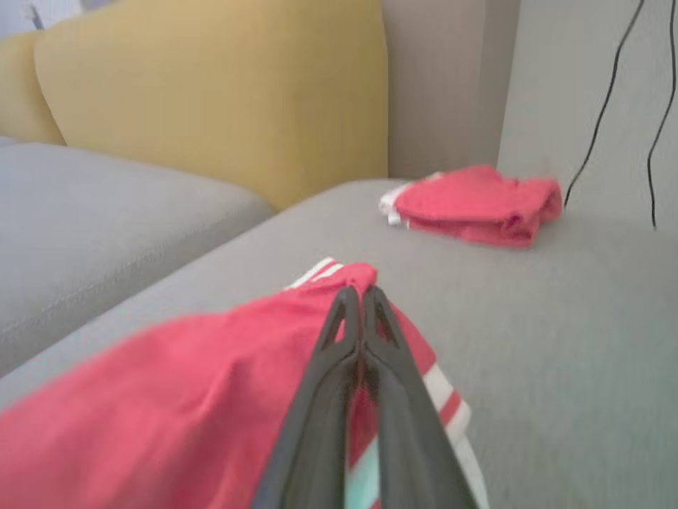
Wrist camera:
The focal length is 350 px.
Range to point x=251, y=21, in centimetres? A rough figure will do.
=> 54 cm
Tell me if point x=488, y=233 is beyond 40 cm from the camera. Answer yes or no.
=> No
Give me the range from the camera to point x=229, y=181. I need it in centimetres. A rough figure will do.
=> 73 cm
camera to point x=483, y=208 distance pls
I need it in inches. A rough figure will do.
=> 13 in
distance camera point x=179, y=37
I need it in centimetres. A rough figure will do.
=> 64 cm
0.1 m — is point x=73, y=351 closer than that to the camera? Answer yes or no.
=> No
